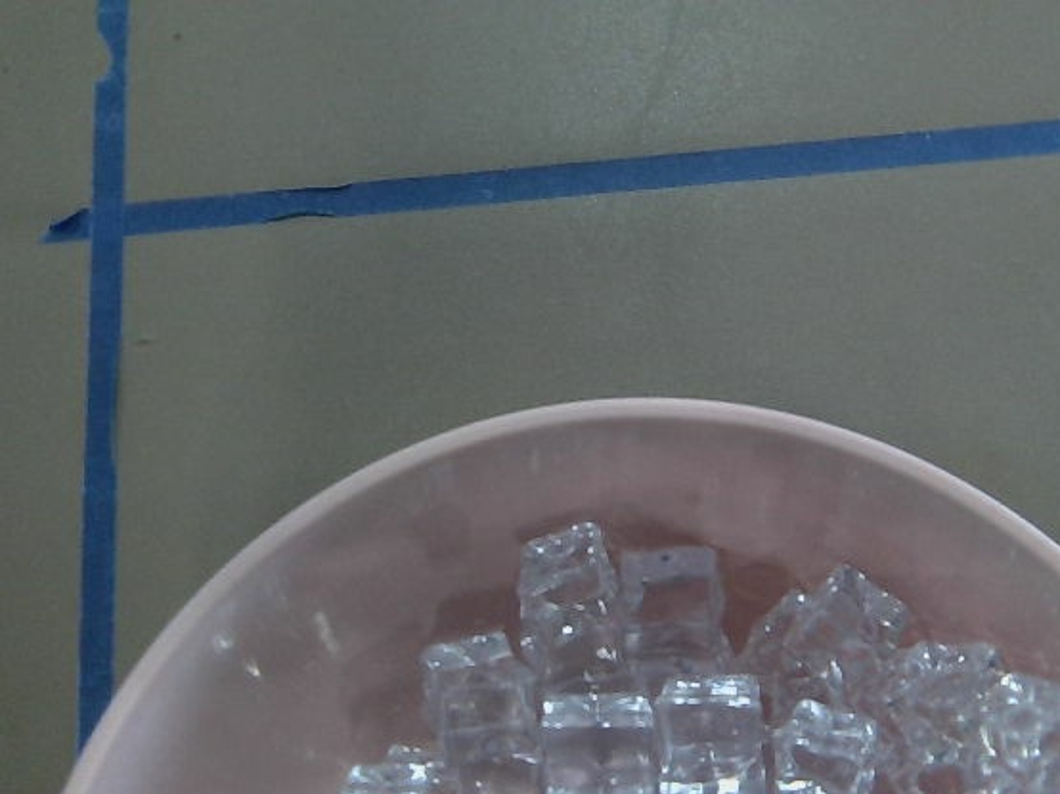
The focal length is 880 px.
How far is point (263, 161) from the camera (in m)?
0.27
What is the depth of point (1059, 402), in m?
0.25
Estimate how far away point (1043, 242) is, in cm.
25.2
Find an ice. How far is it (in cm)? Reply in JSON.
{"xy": [597, 737], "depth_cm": 19.9}
